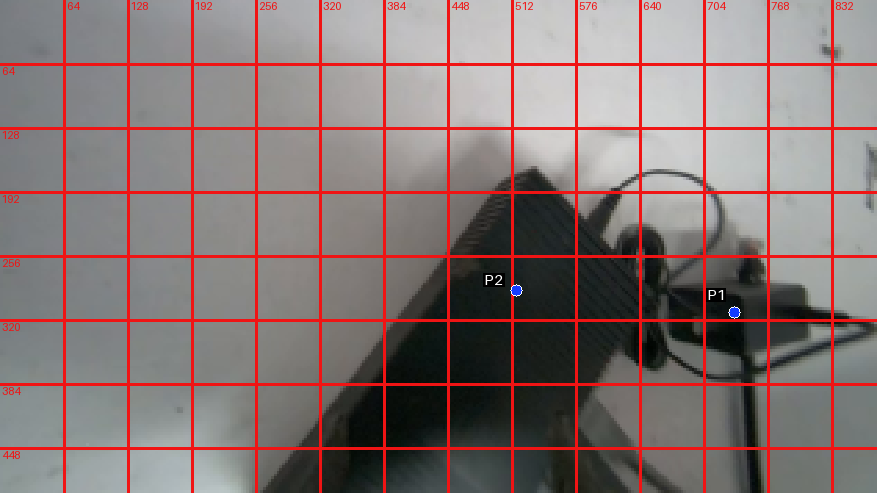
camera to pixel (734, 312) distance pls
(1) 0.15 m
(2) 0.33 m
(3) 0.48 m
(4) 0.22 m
(1)

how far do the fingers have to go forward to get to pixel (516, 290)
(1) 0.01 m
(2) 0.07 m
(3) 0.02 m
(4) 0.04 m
(4)

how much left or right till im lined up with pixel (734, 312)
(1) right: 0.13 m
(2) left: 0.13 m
(1)

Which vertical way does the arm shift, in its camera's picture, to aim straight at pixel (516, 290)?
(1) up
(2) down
(1)

